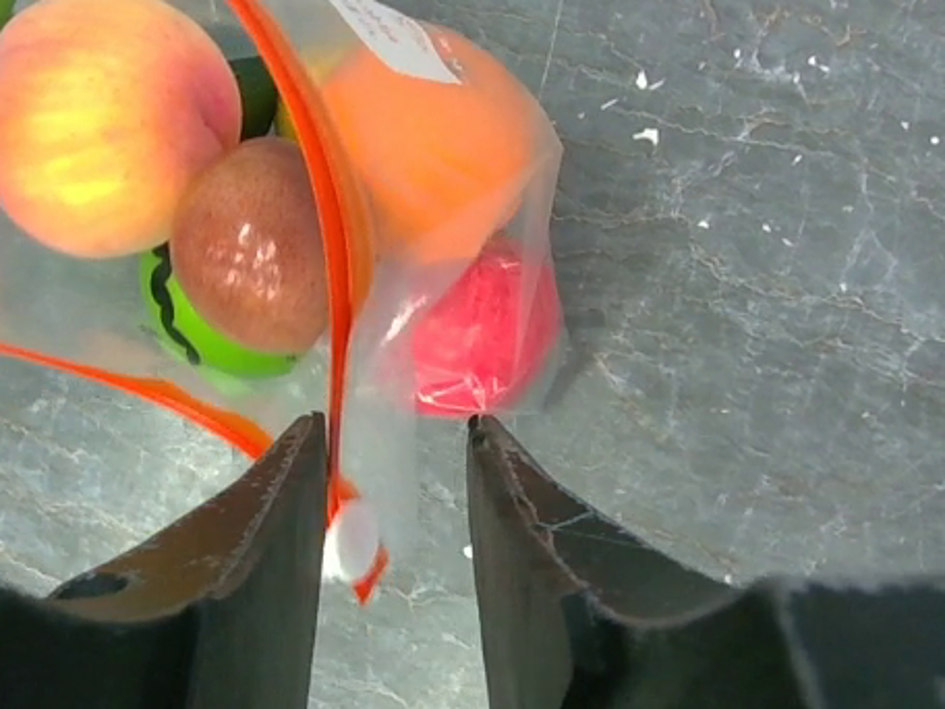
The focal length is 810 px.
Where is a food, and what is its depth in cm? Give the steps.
Pixel: (108, 98)
Opposite edges: (17, 223), (176, 11)
Apparent size = sqrt((176 - 17)^2 + (223 - 11)^2) = 265 px
Physical size ≈ 7.7 cm
Depth = focal length * physical size / apparent size = 810 * 7.7 / 265 = 23.5 cm
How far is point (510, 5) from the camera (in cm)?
36.9
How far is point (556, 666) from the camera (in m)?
0.066
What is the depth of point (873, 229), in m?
0.343
